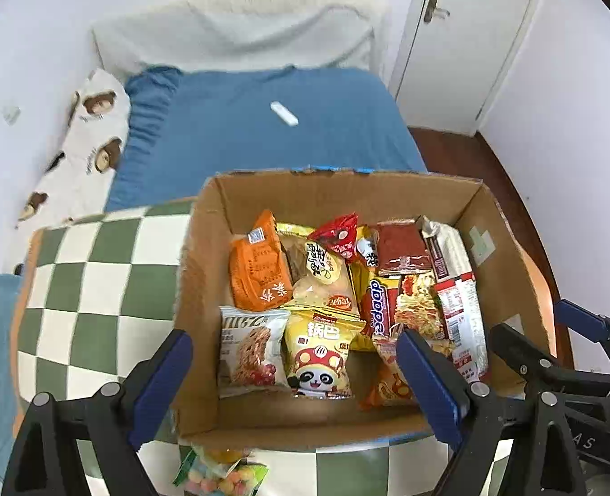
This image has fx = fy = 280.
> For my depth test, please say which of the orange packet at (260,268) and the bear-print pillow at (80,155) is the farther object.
Looks like the bear-print pillow.
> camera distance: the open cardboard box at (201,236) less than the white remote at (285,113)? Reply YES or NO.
YES
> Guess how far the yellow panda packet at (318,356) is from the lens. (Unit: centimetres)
Approximately 23.1 cm.
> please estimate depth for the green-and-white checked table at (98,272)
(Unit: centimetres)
Roughly 29.2 cm from the viewpoint.
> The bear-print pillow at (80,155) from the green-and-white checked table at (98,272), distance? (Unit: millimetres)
That's roughly 817 mm.
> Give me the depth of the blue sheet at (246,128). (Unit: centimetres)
92.8 cm, roughly.
